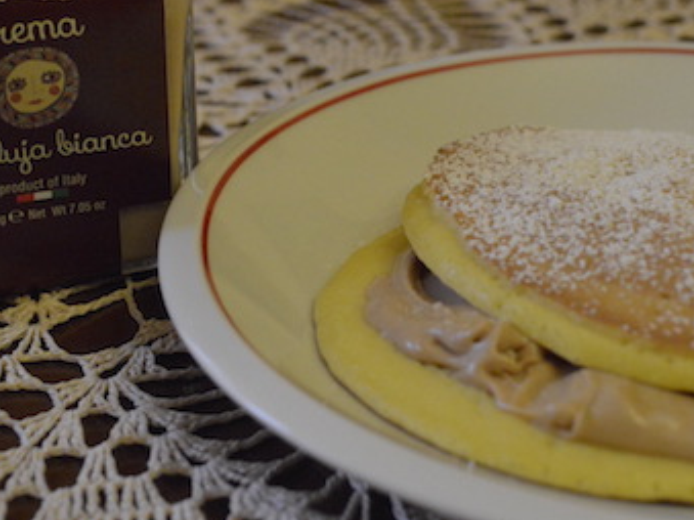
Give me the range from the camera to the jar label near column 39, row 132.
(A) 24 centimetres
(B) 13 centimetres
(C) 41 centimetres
(C) 41 centimetres

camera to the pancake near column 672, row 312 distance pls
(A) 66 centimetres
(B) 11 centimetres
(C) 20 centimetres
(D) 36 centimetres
(D) 36 centimetres

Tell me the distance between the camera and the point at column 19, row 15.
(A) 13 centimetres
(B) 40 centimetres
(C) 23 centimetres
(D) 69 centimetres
(B) 40 centimetres

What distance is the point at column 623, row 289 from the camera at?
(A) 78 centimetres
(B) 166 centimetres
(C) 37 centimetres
(C) 37 centimetres

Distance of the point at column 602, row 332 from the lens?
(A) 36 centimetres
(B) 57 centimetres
(A) 36 centimetres

